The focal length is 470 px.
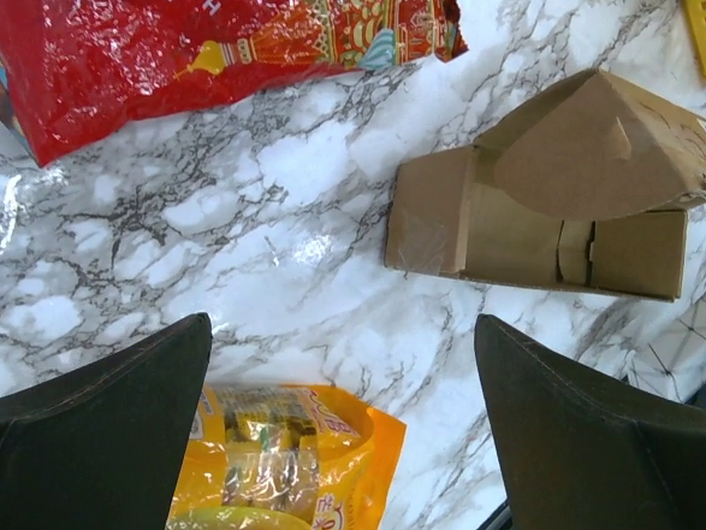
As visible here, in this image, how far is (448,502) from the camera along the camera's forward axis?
1.303 ft

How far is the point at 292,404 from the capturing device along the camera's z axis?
10.46 inches

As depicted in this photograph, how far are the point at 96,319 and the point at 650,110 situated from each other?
27.3 cm

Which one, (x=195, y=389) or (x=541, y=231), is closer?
(x=195, y=389)

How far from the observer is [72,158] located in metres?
0.226

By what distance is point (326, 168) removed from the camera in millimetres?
288

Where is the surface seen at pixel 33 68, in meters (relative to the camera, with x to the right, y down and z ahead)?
(-0.127, -0.078, 0.187)

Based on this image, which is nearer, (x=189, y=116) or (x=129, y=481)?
(x=129, y=481)

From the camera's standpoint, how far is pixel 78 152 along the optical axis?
227mm

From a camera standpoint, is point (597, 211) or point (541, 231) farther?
point (541, 231)

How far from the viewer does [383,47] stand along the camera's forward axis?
0.262 m

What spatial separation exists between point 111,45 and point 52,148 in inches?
1.98

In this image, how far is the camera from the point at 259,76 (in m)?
0.235

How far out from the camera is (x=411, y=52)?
0.269m

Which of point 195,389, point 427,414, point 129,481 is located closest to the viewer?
point 129,481

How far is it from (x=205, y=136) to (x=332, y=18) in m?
0.089

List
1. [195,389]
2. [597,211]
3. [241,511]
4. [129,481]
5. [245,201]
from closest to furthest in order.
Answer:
[129,481], [195,389], [597,211], [241,511], [245,201]

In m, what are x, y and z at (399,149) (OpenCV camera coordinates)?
(0.031, -0.075, 0.310)

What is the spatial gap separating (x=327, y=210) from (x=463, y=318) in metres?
0.145

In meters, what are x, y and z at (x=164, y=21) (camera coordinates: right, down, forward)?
(-0.080, -0.104, 0.200)

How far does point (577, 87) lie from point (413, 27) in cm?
10.8

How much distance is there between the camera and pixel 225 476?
0.216 meters

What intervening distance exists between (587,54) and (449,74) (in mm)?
142
